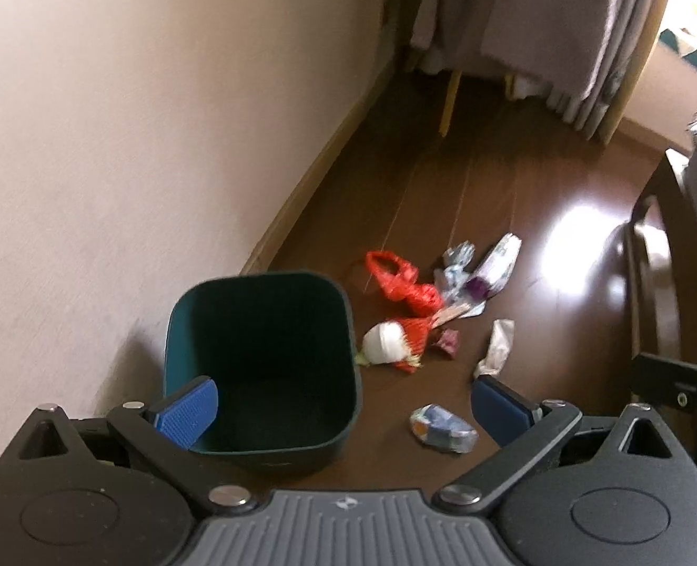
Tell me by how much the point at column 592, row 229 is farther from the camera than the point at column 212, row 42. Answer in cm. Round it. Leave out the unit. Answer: 53
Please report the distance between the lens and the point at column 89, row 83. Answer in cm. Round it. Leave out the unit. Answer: 27
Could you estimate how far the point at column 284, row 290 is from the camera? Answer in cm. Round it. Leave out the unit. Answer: 51
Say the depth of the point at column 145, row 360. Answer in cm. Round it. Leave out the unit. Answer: 50
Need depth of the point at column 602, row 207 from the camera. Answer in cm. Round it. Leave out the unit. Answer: 99
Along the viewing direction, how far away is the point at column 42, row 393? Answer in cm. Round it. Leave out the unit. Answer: 31
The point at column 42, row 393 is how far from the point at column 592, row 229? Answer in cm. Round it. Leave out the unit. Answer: 121
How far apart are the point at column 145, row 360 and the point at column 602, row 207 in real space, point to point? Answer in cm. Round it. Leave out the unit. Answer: 120
